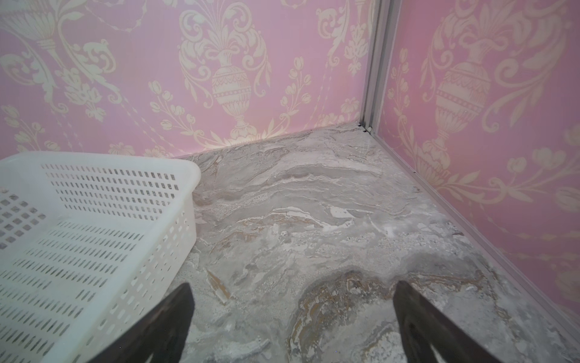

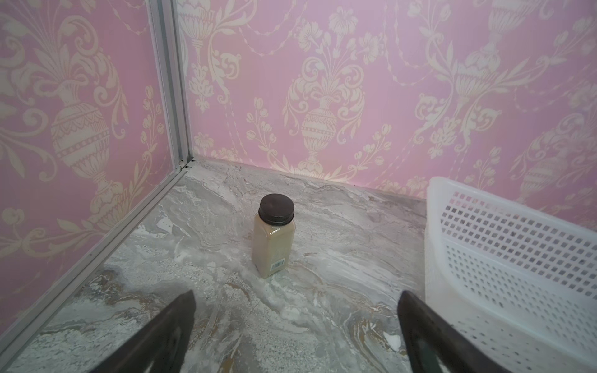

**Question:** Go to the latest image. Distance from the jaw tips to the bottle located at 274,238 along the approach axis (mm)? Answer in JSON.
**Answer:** {"result_mm": 136}

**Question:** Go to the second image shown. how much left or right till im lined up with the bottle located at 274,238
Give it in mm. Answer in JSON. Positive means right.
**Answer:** {"right_mm": -23}

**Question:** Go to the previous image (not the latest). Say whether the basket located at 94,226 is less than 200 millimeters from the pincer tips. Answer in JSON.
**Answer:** {"result": false}

